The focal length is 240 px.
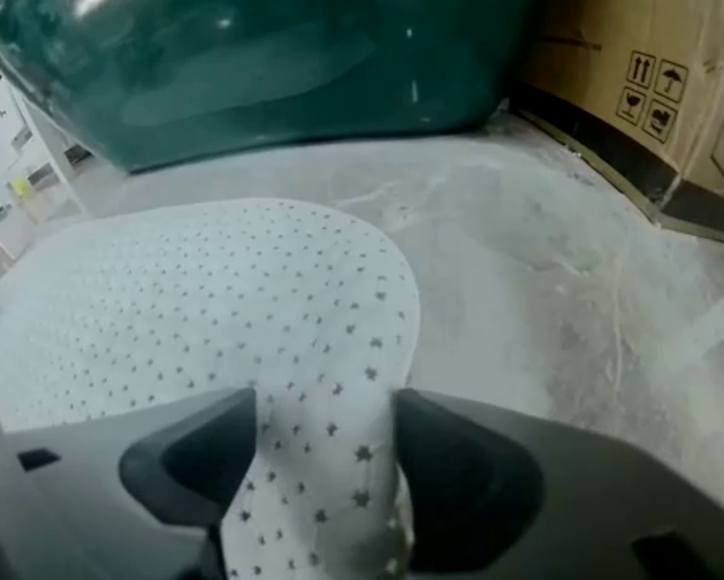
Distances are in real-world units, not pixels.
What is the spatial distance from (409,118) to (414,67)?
0.227ft

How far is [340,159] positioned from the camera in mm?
276

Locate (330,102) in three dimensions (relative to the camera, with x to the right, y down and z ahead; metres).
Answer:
(-0.033, -0.235, 0.254)

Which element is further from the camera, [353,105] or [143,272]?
[353,105]

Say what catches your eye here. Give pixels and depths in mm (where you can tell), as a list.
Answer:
- cardboard box [669, 39]
- bath mat [202, 296]: 146 mm

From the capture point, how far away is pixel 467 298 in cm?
15.0

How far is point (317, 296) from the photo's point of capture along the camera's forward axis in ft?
0.477

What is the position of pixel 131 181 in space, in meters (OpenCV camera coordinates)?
(-0.421, -0.198, 0.304)

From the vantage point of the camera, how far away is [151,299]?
0.469ft

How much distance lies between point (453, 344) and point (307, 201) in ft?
0.579

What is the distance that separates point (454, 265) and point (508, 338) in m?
0.059

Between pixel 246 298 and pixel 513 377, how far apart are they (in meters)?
0.162

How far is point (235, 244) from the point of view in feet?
0.580

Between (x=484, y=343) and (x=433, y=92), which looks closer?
(x=484, y=343)

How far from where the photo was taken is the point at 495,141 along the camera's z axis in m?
0.315

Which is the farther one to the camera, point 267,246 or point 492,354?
point 267,246

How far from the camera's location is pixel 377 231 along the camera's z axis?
181 millimetres

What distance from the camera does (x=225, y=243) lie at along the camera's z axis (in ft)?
0.586
